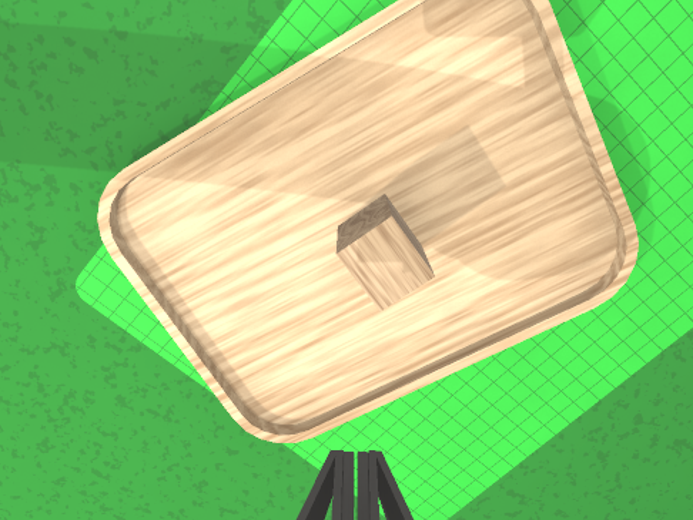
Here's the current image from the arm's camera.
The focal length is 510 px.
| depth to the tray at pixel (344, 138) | 25.9 centimetres |
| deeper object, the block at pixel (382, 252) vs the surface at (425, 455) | the surface at (425, 455) |
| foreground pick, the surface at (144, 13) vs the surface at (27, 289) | the surface at (144, 13) |
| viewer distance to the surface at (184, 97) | 25.5 centimetres |
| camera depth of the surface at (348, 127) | 25.7 centimetres |
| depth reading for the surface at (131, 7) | 24.2 centimetres |
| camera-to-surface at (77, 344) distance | 30.3 centimetres |
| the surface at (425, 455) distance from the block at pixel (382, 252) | 16.5 centimetres |
